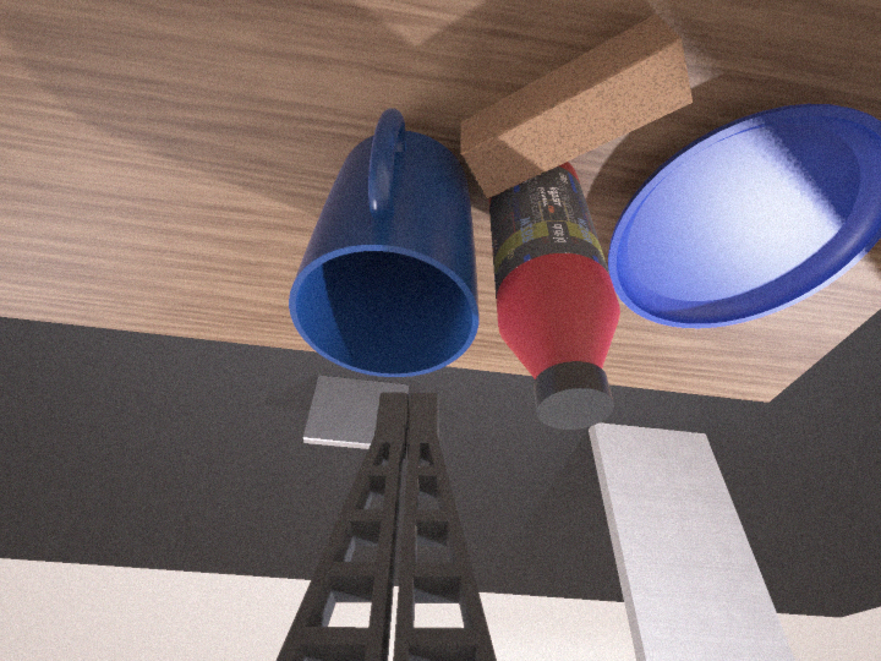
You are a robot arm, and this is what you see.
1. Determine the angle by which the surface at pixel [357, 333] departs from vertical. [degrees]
1°
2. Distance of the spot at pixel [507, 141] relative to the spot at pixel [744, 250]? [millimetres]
196 mm
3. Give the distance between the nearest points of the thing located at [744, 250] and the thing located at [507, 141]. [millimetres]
35 mm
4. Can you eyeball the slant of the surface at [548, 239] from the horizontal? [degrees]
90°
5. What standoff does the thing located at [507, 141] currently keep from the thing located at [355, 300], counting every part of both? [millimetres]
10 mm
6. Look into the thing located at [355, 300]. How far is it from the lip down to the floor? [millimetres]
109 mm
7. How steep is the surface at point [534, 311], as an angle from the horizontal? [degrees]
65°
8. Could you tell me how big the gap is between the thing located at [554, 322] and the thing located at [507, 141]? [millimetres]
4 mm
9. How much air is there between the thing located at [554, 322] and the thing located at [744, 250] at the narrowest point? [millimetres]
25 mm
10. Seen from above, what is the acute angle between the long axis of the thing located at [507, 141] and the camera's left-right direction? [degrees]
30°
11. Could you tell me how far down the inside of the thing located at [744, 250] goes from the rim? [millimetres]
14 mm
